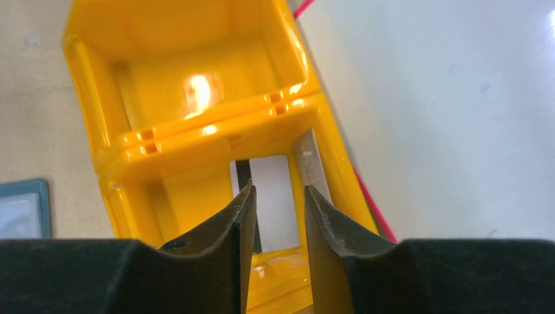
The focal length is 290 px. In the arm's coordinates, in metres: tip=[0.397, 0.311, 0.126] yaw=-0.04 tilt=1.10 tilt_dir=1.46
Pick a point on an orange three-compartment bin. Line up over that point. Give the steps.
Orange three-compartment bin: at (197, 86)
Going straight down, the gripper lands at: (264, 202)
Error right in the picture ~ -0.065 m
Error up in the picture ~ 0.108 m
Picture right, in the arm's axes = (cos(yaw), sin(yaw)) = (cos(-0.04), sin(-0.04)) = (0.999, -0.040)
Picture up, in the arm's axes = (-sin(yaw), cos(yaw)) = (0.040, 0.999)
Move = error right * picture right + error up * picture up = -0.065 * (0.999, -0.040) + 0.108 * (0.040, 0.999) = (-0.061, 0.110) m
Target = tip + move = (0.397, 0.311) + (-0.061, 0.110) = (0.336, 0.421) m
Distance to move = sqrt((-0.061)**2 + 0.110**2) = 0.126 m
Lined up before the move (within 0.02 m)? 0.126 >= 0.02, so no
